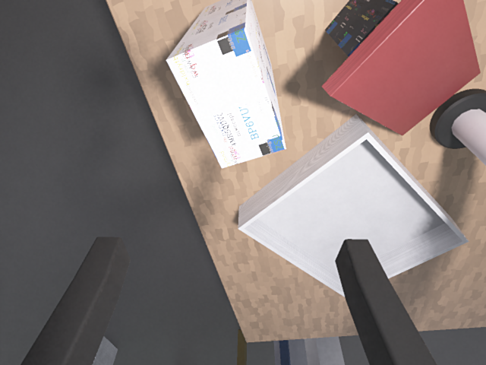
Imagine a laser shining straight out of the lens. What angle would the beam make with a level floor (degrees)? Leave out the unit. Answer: 51
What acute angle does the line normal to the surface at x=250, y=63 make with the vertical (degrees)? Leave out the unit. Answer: 0
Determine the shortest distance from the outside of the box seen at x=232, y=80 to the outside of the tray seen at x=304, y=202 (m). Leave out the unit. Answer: 0.15
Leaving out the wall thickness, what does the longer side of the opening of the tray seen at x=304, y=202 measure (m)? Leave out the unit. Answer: 0.31
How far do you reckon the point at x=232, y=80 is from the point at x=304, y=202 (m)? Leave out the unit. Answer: 0.39
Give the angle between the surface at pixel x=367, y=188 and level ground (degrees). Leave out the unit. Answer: 0
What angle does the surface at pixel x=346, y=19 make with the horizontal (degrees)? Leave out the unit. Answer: 90
